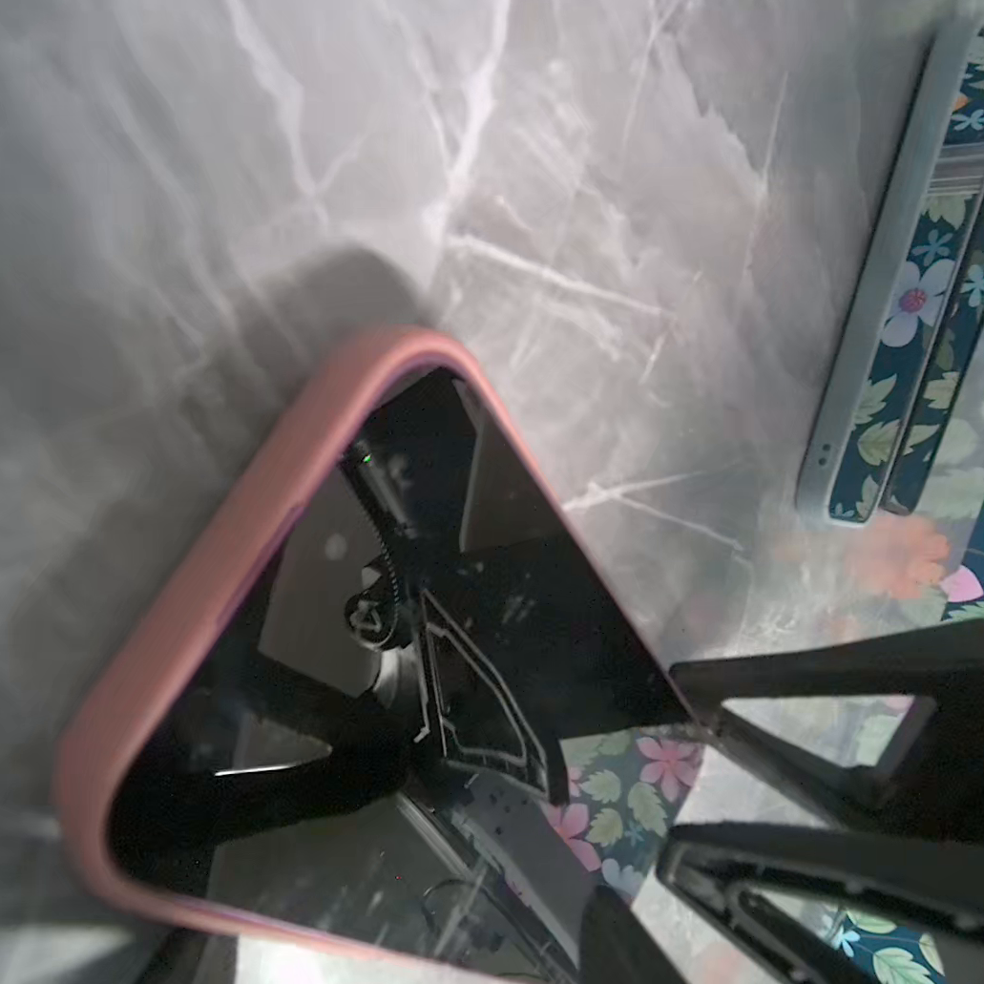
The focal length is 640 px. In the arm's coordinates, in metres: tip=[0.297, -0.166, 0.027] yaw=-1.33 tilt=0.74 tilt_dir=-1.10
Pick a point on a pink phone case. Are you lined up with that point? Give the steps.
Pink phone case: pixel (206, 575)
Where the gripper would land if lowered straight down: (373, 896)
Offset right in the image ≈ -0.020 m
Offset up in the image ≈ 0.052 m
Image right, in the arm's axes = (cos(yaw), sin(yaw)) = (cos(-1.33), sin(-1.33)) = (0.238, -0.971)
Image up, in the arm's axes = (-sin(yaw), cos(yaw)) = (0.971, 0.238)
Move = offset right × image right + offset up × image up = -0.020 × (0.238, -0.971) + 0.052 × (0.971, 0.238) = (0.046, 0.032) m
New position = tip + move = (0.297, -0.166) + (0.046, 0.032) = (0.343, -0.134) m
Distance to move = √(0.046² + 0.032²) = 0.056 m
Lined up (within 0.02 m)? 0.056 ≥ 0.02, so no
